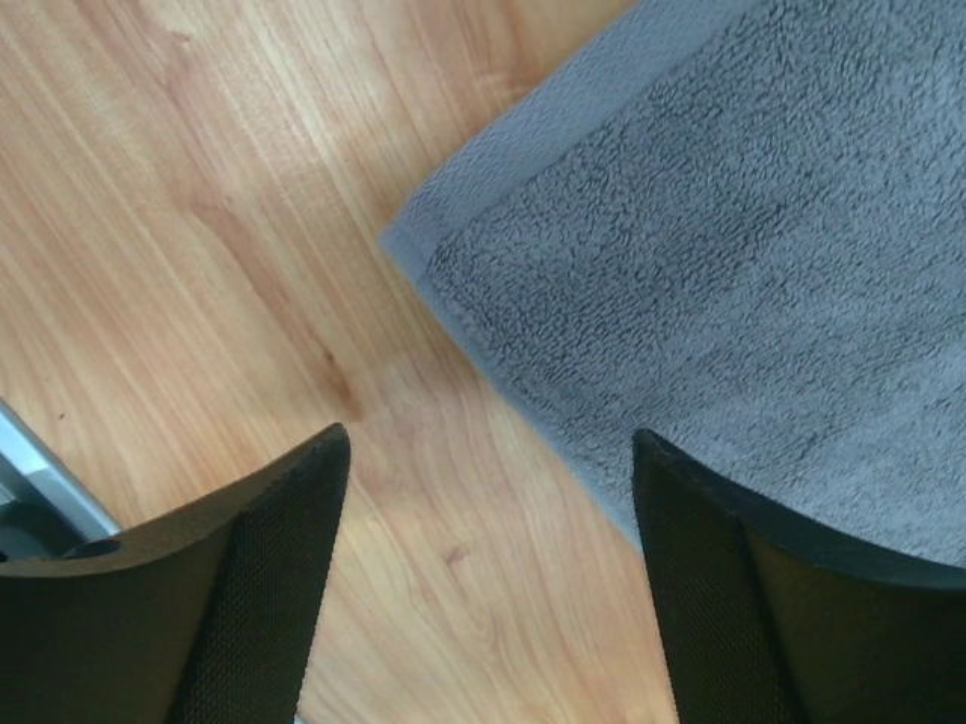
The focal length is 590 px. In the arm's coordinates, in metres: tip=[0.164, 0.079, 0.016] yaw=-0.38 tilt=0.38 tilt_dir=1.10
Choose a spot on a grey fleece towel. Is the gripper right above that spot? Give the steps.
Grey fleece towel: pixel (702, 245)
Where the gripper would land: (487, 422)
Error right in the picture: about 0.050 m
Error up in the picture: about 0.050 m
Picture right, in the arm's axes = (cos(yaw), sin(yaw)) = (cos(-0.38), sin(-0.38)) = (0.929, -0.371)
Picture up, in the arm's axes = (-sin(yaw), cos(yaw)) = (0.371, 0.929)
Move = error right * picture right + error up * picture up = 0.050 * (0.929, -0.371) + 0.050 * (0.371, 0.929) = (0.065, 0.028) m
New position = tip + move = (0.164, 0.079) + (0.065, 0.028) = (0.229, 0.107) m
Distance to move = sqrt(0.065^2 + 0.028^2) = 0.071 m
Lined up (within 0.02 m)? 0.071 >= 0.02, so no
